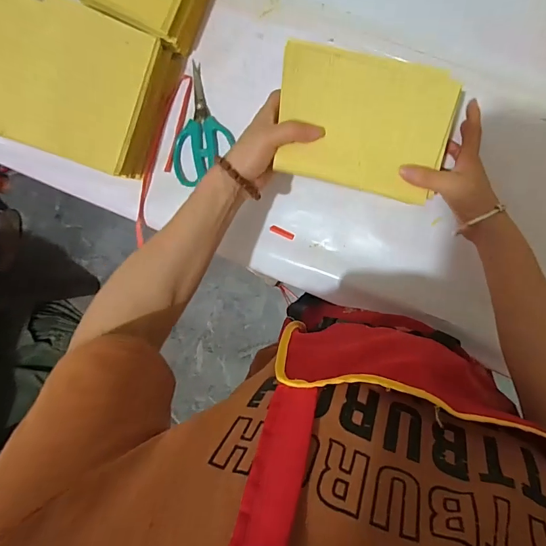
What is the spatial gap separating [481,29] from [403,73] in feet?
0.68

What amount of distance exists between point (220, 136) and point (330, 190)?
16.1cm

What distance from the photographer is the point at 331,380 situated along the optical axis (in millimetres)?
220

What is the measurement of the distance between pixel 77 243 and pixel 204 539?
1.75 m

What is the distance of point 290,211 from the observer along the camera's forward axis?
0.48 metres

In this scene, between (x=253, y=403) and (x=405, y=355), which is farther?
(x=405, y=355)

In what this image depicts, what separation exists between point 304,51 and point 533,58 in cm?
30.4

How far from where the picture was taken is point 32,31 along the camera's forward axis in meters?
0.45

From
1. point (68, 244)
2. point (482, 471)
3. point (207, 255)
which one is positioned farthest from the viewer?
point (68, 244)

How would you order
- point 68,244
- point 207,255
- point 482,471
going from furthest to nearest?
point 68,244 > point 207,255 > point 482,471

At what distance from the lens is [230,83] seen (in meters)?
0.49

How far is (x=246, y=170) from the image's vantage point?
37.8cm

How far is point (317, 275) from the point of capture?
0.48 m

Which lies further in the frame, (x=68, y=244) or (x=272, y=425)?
(x=68, y=244)

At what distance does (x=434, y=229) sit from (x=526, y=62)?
0.24 meters

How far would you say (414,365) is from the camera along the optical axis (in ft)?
0.85

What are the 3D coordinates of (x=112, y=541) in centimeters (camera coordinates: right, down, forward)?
(-6.2, 10.7, 16.9)

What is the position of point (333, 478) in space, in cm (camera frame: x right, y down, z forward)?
(3.1, 9.9, 18.5)

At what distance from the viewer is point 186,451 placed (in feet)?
0.68

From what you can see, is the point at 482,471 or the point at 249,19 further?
the point at 249,19

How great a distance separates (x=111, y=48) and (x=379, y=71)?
32.5cm

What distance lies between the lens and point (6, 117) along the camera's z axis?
1.552 ft

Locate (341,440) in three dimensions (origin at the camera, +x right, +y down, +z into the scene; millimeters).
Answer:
(38, 88, 199)
